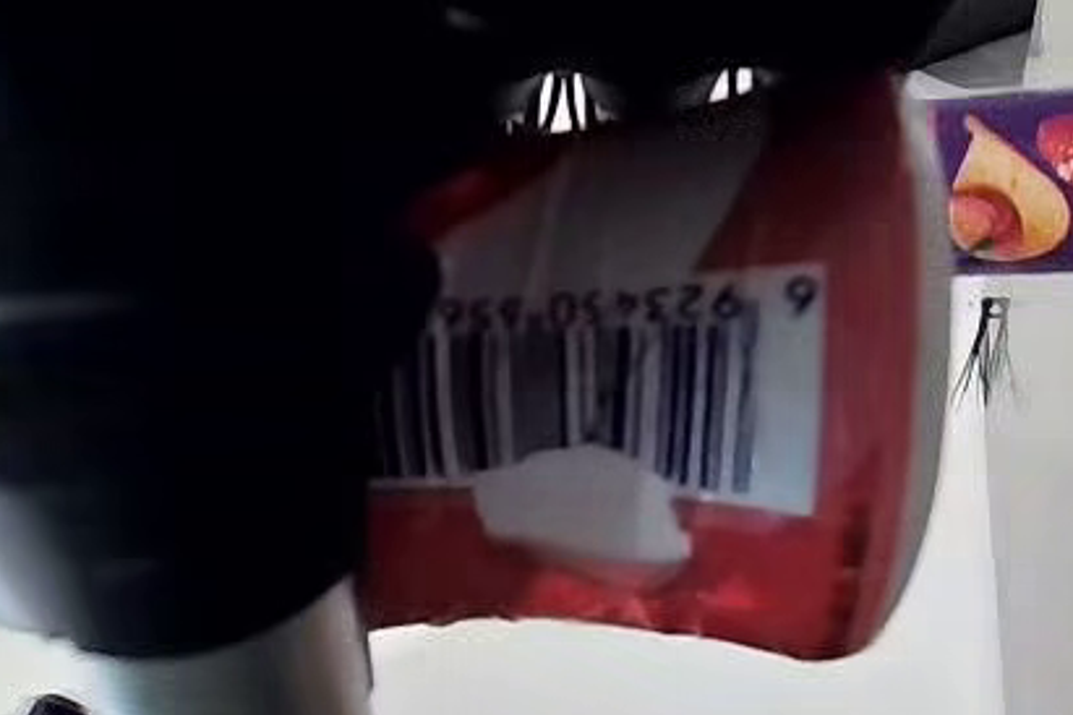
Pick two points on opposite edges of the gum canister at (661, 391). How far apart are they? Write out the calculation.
Real span: about 5.0 cm
Opposite edges: (643, 628), (684, 110)
Apparent span = sqrt((684 - 643)^2 + (628 - 110)^2) = 520 px
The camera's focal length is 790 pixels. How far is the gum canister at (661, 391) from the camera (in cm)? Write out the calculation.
Distance = focal length * real span / apparent span = 790 * 5.0 / 520 = 7.6 cm
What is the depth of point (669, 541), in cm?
7.8
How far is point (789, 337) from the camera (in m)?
0.069
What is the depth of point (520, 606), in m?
0.084
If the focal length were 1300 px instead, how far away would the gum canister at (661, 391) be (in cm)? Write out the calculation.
Distance = focal length * real span / apparent span = 1300 * 5.0 / 520 = 12.5 cm
